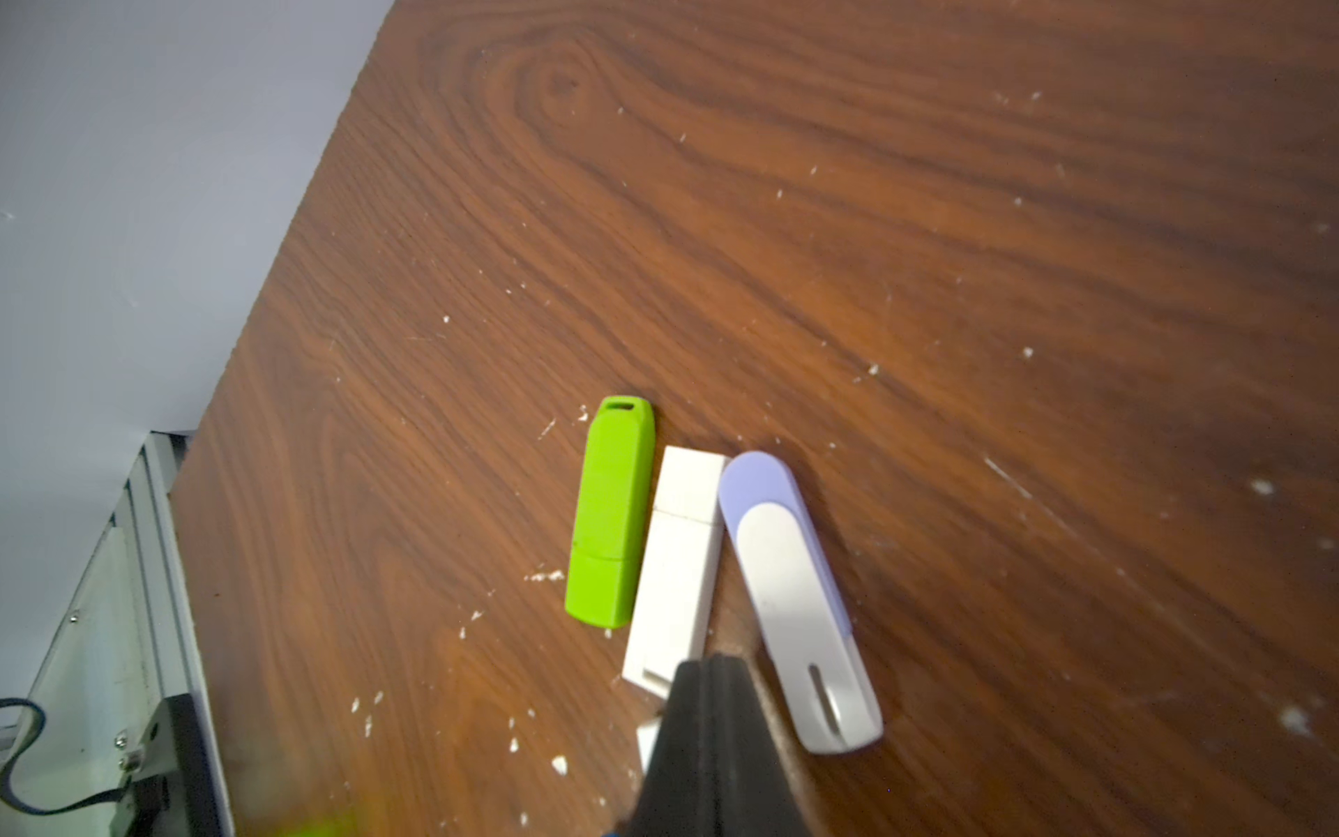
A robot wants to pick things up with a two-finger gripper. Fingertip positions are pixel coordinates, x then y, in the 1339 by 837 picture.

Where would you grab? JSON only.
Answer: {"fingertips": [[560, 536], [886, 551]]}

